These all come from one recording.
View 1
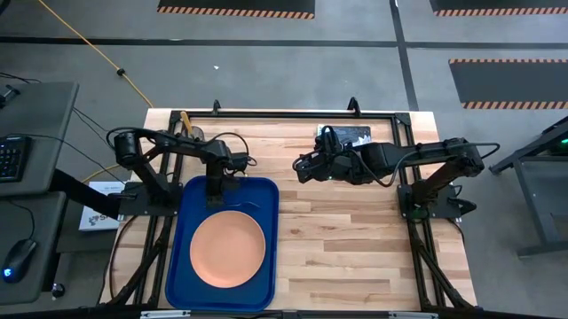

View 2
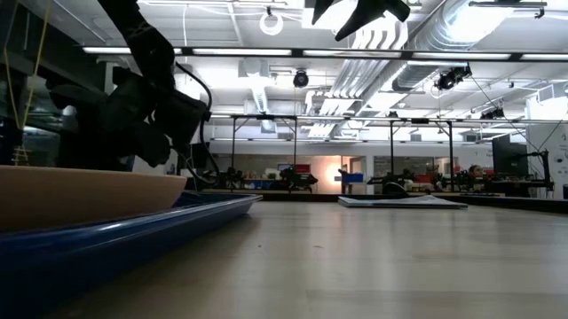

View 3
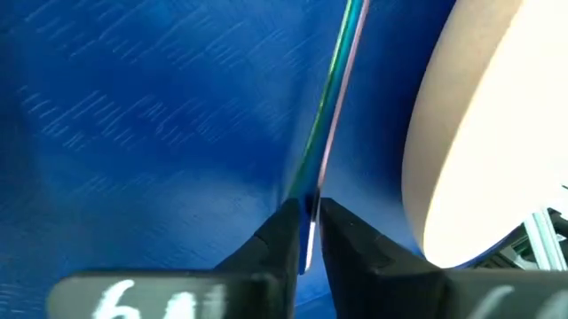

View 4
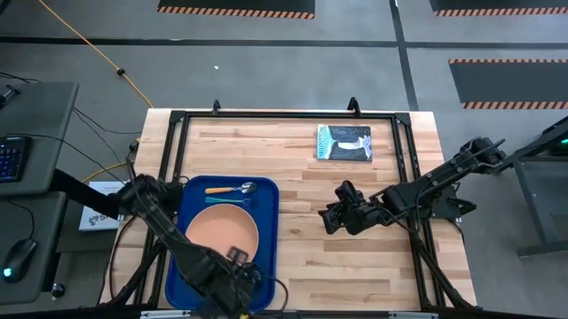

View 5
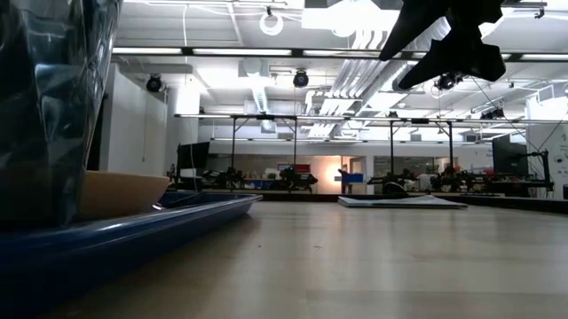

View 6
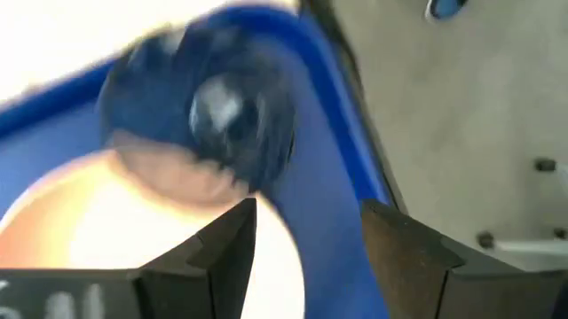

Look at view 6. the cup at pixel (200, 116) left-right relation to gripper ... Left
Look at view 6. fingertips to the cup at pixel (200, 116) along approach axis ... 13.4 centimeters
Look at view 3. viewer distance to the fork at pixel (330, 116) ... 11.0 centimeters
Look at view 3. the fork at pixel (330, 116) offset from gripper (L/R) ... 0.7 centimeters to the right
